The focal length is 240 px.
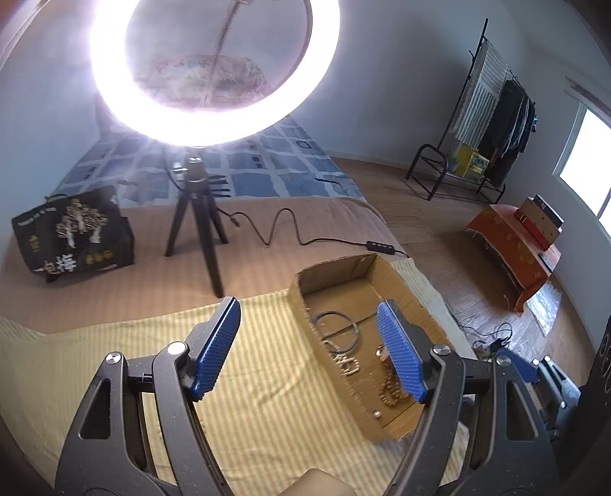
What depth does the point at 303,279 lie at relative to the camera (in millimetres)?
339

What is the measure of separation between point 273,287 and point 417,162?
212.3 centimetres

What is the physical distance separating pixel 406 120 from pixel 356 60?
0.70m

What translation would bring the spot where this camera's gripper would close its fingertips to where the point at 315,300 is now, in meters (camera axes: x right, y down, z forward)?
(0.014, 0.058, 0.228)

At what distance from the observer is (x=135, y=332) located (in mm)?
243

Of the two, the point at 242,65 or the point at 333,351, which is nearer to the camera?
the point at 242,65

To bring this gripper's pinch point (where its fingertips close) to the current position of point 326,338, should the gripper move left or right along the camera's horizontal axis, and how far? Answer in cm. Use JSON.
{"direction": "right", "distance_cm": 2.9}

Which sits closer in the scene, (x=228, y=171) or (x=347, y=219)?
(x=347, y=219)

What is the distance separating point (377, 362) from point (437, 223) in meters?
1.41

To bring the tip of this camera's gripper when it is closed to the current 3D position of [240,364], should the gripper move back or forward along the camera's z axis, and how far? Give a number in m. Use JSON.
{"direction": "forward", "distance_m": 0.133}

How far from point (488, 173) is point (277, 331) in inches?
100.37

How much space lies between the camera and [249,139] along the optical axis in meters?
0.85

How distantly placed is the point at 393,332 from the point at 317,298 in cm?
27.7

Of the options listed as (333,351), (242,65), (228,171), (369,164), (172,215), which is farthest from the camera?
(369,164)

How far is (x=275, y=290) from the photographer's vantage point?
14.54 inches

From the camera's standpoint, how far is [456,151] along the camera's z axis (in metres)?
1.69

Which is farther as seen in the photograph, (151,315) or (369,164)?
(369,164)

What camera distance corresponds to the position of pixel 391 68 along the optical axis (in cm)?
131.0

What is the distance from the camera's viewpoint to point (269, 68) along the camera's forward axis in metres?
0.19

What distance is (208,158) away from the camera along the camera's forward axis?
671mm

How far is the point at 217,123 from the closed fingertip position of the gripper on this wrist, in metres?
0.20

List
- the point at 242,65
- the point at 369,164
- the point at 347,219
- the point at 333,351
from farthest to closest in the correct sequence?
the point at 369,164 → the point at 347,219 → the point at 333,351 → the point at 242,65

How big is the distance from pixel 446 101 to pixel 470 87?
45.0cm

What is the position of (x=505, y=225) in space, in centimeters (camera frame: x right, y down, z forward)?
(129.5, -10.1, 112.3)

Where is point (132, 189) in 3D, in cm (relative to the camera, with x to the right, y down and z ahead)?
(-43.5, -12.9, 46.2)

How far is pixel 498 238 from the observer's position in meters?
1.18

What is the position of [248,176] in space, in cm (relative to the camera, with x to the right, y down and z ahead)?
(-16.3, -18.3, 63.4)
